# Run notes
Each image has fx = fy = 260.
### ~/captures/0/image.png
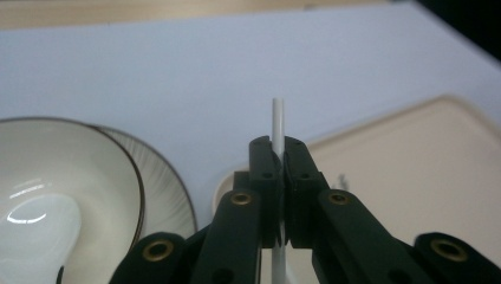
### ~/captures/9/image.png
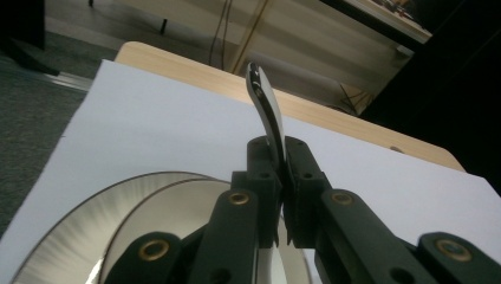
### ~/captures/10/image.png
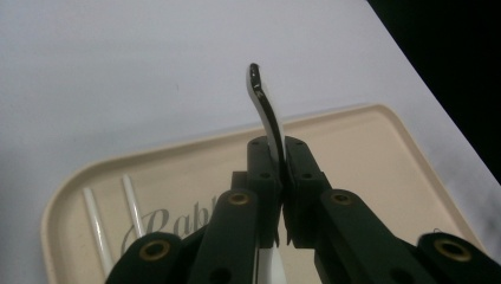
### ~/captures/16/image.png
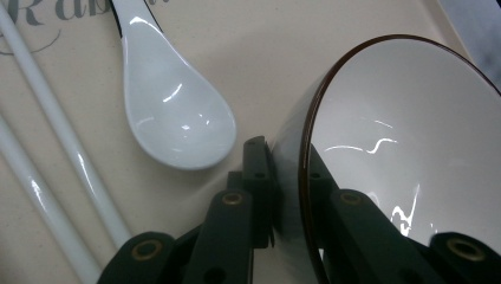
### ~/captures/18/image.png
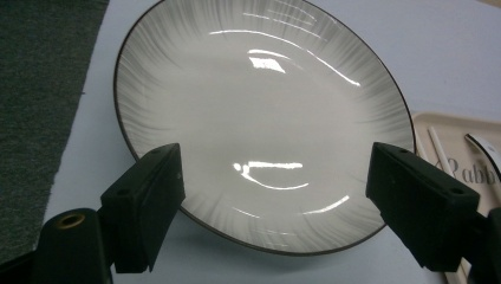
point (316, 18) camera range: 19.9 cm.
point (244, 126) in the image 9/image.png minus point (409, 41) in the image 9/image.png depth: -83.5 cm.
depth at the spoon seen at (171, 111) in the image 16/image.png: 11.7 cm.
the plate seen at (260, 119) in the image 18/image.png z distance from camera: 17.6 cm.
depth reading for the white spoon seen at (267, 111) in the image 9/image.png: 8.5 cm.
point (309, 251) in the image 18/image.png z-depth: 12.0 cm.
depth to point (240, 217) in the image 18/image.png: 14.0 cm.
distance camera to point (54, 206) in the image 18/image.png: 12.4 cm.
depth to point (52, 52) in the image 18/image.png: 91.3 cm.
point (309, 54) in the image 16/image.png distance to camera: 17.8 cm.
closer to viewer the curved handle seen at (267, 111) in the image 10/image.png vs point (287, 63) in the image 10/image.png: The curved handle seen at (267, 111) in the image 10/image.png.
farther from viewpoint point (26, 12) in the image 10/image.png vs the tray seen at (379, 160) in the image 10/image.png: The tray seen at (379, 160) in the image 10/image.png.
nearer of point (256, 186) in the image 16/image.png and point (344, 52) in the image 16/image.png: Point (256, 186) in the image 16/image.png.
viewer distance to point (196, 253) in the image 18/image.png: 12.9 cm.
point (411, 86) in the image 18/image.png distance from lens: 24.5 cm.
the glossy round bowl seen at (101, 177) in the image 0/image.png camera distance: 15.6 cm.
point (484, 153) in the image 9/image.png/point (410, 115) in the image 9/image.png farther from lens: Point (410, 115) in the image 9/image.png.
